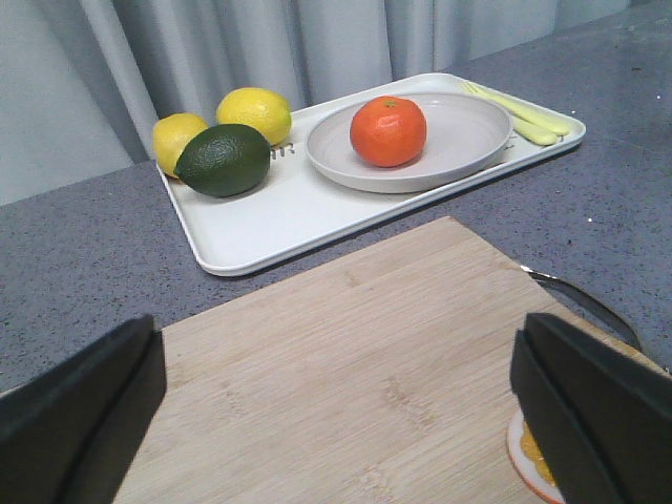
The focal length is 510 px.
Suppose the yellow lemon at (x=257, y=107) stays put and the orange at (x=389, y=128) gets nudged toward it. Seen from the camera, does the orange at (x=389, y=128) slide left or right?
Left.
If we keep only the pixel columns to the right of the orange at (x=389, y=128)'s center, is the yellow lemon's center kept?
No.
